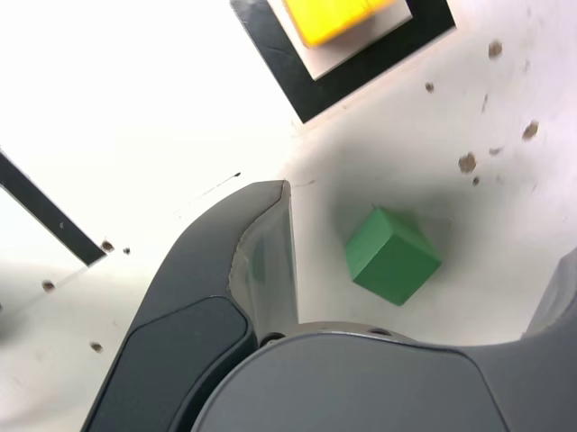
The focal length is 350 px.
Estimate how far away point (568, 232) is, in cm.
24.2
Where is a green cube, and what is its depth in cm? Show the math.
Position in the image: (391, 258)
Endpoints: (357, 232), (422, 284)
Apparent size = sqrt((422 - 357)**2 + (284 - 232)**2) = 83 px
Real size ~ 5.2 cm
Distance from the camera = focal length * real size / apparent size = 350 * 5.2 / 83 = 21.9 cm
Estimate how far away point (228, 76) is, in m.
0.201
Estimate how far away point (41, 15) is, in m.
0.188
